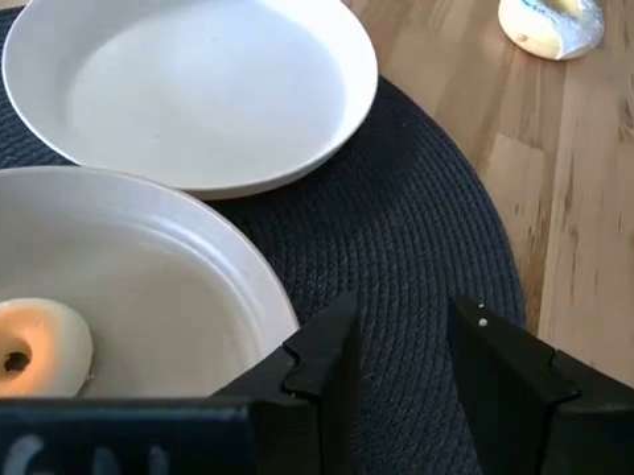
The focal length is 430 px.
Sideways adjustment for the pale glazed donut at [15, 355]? Left 5.5 in.
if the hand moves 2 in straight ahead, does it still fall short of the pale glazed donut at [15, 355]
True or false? False.
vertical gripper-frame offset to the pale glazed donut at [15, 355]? Down 1.4 in.
